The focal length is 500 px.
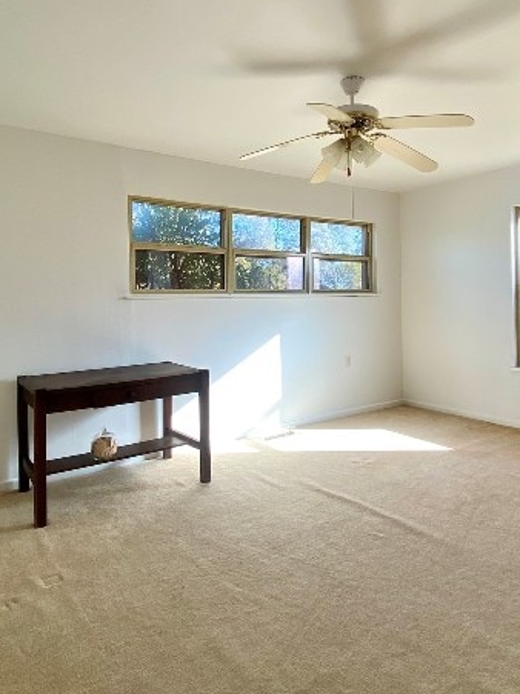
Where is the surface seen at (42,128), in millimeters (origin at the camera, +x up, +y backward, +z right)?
(1518, -3340, -1500)

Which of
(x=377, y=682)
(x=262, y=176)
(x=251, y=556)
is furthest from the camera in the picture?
(x=262, y=176)

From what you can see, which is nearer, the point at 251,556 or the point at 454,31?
the point at 454,31

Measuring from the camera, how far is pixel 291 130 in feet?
11.1

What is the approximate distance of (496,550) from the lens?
256 centimetres

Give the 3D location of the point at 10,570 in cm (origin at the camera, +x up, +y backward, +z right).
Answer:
(-103, -245, -117)

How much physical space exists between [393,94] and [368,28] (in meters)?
0.81

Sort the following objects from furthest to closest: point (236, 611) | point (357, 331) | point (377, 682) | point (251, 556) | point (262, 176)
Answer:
point (357, 331) > point (262, 176) > point (251, 556) > point (236, 611) > point (377, 682)

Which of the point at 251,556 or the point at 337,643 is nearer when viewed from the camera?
the point at 337,643

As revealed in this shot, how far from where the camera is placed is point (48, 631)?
2.01 meters

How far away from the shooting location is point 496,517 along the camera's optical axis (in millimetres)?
2914

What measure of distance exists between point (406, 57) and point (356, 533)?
8.01ft

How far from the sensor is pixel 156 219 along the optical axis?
403 centimetres

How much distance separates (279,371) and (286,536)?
2.19 m

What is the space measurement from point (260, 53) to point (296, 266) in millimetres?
2742

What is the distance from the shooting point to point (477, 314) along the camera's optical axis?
5.00 m

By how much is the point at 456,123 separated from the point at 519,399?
10.6 ft

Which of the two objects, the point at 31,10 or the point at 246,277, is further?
the point at 246,277

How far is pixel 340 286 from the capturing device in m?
5.32

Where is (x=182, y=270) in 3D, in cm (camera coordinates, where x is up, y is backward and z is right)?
(67, -420, -66)

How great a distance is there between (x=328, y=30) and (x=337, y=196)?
308 centimetres

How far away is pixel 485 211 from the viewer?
4.79 metres

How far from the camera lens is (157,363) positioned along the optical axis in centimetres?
393
